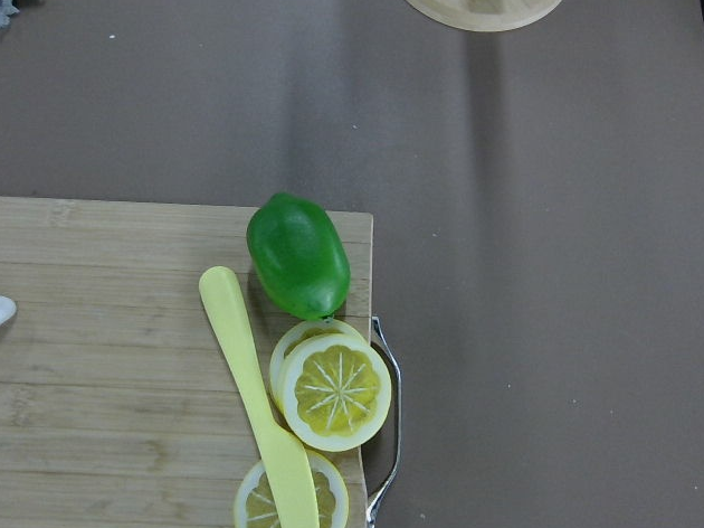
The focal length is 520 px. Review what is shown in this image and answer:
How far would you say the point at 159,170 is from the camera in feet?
1.099

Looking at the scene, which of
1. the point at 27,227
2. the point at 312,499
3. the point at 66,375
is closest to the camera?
the point at 312,499

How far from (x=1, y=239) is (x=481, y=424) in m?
0.300

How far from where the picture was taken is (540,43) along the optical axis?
1.221 ft

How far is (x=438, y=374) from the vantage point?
0.306 meters

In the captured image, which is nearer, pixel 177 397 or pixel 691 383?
pixel 177 397

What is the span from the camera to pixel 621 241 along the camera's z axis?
13.11 inches

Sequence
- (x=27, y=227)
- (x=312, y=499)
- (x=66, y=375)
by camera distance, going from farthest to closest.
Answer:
(x=27, y=227) → (x=66, y=375) → (x=312, y=499)

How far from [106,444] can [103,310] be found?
0.240 ft

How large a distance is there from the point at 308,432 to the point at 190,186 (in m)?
0.173

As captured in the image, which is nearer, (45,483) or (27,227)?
(45,483)

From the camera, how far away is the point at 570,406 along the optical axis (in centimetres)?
30.4

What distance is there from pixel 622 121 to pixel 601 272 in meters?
0.112

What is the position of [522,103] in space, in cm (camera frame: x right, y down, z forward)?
(11.8, -11.1, 35.8)

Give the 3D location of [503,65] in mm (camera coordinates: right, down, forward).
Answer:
(107, -141, 366)

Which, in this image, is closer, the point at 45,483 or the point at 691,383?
the point at 45,483

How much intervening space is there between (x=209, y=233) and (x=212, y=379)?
0.086m

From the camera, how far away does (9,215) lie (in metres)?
0.307

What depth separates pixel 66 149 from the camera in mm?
336

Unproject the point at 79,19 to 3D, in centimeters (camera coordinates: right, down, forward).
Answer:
(-19.2, -17.3, 36.3)

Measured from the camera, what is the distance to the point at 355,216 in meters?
0.316

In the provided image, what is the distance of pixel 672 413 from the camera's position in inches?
11.99

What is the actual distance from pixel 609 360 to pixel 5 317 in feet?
1.144
